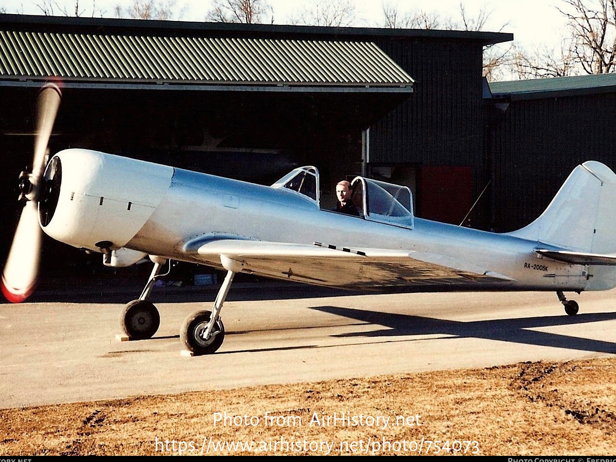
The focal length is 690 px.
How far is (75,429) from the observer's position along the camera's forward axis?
16.7 ft

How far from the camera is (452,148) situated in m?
19.5

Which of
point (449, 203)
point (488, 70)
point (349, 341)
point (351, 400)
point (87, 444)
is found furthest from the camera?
point (488, 70)

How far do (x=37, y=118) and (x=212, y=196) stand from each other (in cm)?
910

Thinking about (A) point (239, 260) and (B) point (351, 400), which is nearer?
(B) point (351, 400)

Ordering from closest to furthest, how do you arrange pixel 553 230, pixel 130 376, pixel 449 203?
pixel 130 376 < pixel 553 230 < pixel 449 203

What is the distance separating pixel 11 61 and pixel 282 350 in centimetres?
958

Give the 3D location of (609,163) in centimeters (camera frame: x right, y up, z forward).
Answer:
(934, 208, 2135)

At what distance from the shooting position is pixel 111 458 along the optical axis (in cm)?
444

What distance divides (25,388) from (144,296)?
292cm

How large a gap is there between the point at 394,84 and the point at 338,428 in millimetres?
11766

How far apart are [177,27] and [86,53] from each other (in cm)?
245

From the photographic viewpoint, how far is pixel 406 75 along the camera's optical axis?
53.1ft

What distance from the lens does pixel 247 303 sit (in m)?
12.7

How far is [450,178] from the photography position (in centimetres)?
1945

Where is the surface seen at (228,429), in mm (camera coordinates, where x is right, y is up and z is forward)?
(-576, -1440, 5025)

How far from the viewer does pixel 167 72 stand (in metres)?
14.7

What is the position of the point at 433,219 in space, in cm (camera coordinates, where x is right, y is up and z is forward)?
(353, 32, 1952)

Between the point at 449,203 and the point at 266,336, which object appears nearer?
the point at 266,336

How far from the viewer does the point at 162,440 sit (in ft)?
15.7

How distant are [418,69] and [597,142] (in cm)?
639

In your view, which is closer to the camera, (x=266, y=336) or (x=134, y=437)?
(x=134, y=437)

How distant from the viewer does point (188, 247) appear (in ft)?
27.2
